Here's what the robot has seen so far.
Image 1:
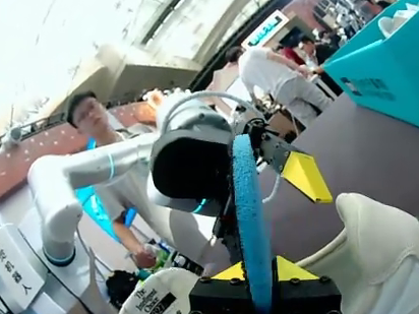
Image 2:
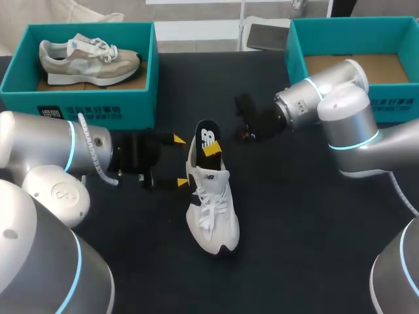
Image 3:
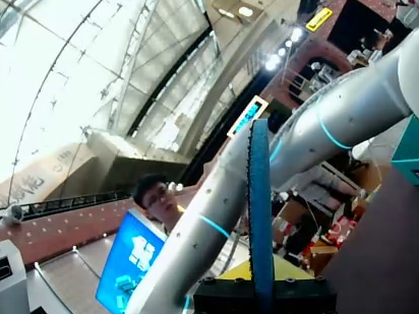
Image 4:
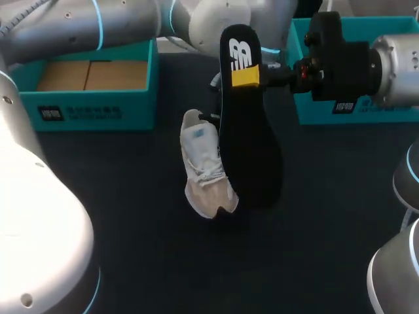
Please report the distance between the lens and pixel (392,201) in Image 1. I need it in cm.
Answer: 17.0 cm
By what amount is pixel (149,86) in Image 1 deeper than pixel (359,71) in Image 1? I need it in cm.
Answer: 598.2 cm
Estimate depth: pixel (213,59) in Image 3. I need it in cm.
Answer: 636.7 cm
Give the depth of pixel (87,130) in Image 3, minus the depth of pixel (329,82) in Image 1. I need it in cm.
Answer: 247.3 cm
